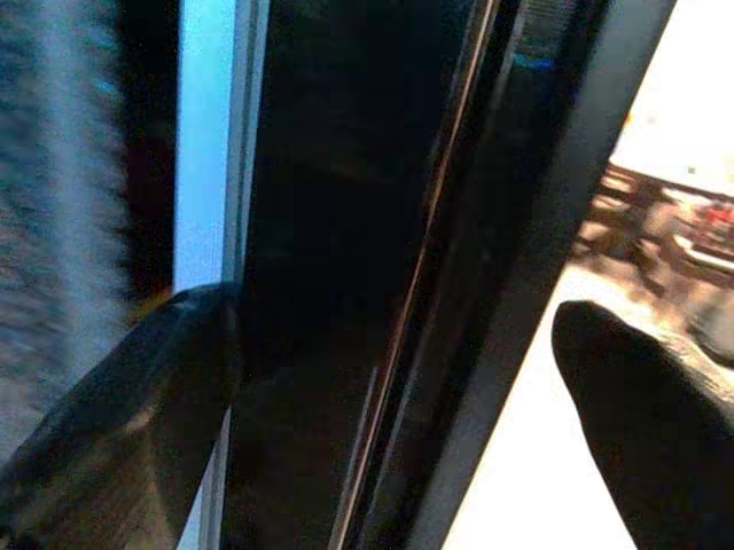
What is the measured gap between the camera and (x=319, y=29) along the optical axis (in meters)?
0.07

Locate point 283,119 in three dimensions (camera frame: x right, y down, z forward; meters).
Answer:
(-0.014, -0.026, 0.079)

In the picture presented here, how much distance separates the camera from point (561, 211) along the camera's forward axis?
0.275ft

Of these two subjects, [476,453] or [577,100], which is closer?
[577,100]

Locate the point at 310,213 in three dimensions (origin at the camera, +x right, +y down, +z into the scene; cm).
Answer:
(-1.0, -1.0, 8.4)

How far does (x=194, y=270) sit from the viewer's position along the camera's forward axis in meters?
0.10

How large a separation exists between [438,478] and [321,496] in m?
0.03

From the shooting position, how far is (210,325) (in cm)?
8.2

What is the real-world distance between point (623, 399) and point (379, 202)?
0.176 ft

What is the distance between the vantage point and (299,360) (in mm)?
97

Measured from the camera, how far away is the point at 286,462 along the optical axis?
110mm

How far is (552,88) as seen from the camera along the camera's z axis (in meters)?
0.08

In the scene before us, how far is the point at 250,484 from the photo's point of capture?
0.370 feet

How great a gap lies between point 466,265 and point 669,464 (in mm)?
44

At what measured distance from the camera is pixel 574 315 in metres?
0.10

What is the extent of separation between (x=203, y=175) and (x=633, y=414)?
87mm

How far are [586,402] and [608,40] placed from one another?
6.4cm

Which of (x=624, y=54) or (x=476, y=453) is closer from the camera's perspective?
(x=624, y=54)

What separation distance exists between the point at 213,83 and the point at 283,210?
26 mm

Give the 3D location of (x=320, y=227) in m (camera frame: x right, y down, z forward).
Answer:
(-0.008, -0.008, 0.085)
